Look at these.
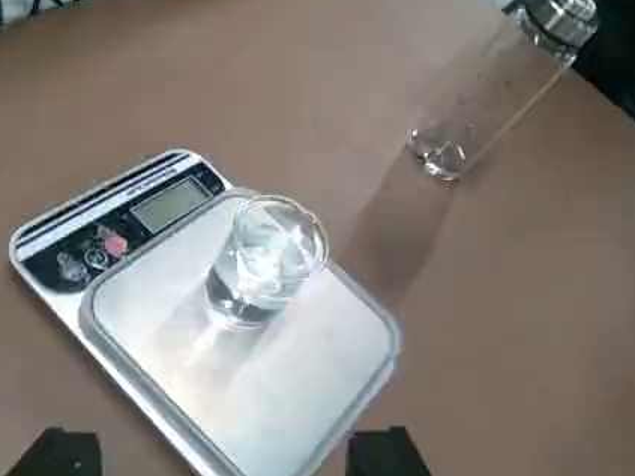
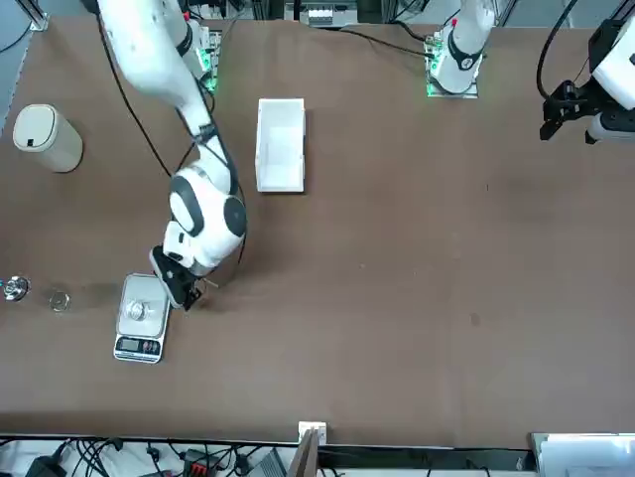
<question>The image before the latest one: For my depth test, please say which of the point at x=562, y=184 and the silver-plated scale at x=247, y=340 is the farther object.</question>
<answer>point at x=562, y=184</answer>
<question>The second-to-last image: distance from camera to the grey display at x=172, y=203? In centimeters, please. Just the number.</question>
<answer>36.3</answer>
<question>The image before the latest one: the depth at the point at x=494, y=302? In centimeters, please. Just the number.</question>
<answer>47.3</answer>
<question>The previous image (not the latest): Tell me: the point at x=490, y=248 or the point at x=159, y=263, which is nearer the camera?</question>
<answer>point at x=159, y=263</answer>
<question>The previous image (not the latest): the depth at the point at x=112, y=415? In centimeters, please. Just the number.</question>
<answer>29.0</answer>
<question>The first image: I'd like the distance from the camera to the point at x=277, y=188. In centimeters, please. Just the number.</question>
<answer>43.8</answer>
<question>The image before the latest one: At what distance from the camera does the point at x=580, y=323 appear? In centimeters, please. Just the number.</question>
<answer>50.6</answer>
